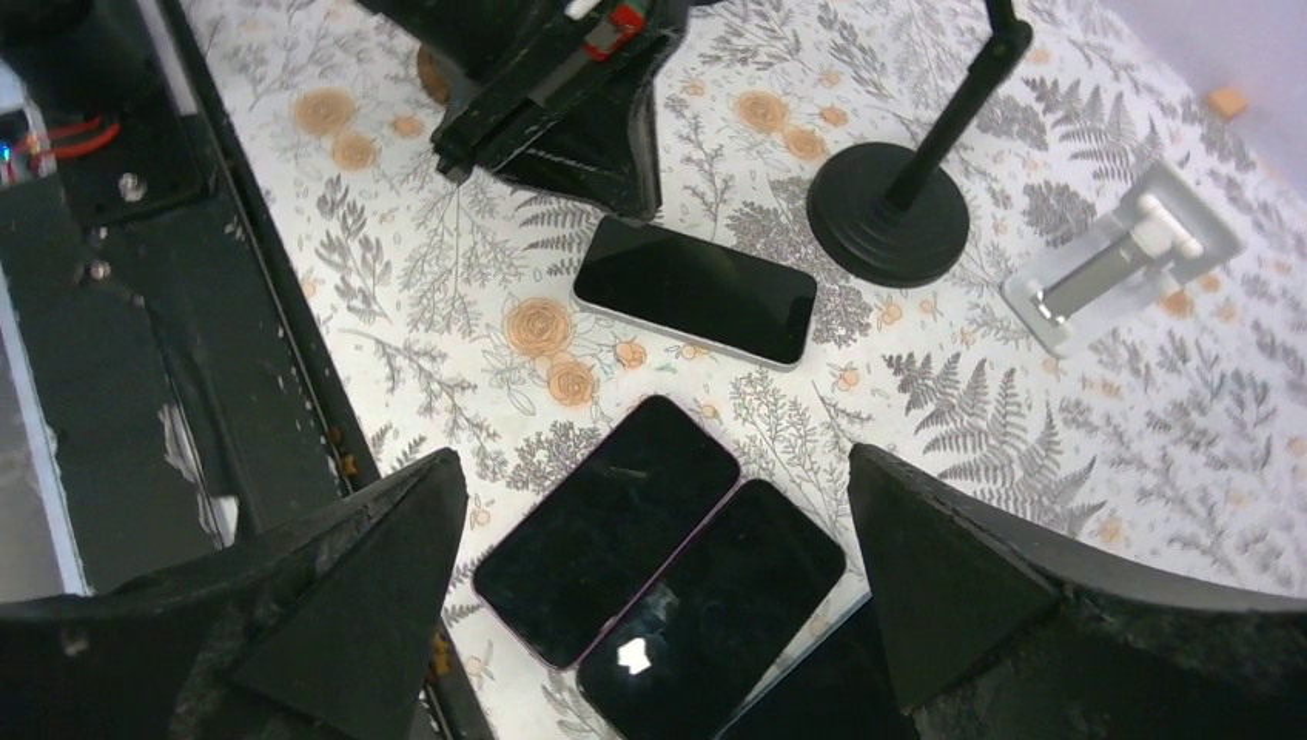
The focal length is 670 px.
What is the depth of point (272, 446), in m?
0.35
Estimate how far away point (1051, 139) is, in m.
0.52
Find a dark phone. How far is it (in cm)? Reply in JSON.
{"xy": [564, 574], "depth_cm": 34.1}
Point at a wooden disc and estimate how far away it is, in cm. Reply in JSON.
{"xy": [424, 76], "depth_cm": 45.7}
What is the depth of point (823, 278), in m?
0.44
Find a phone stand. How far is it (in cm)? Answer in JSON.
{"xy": [887, 204], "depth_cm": 44.6}
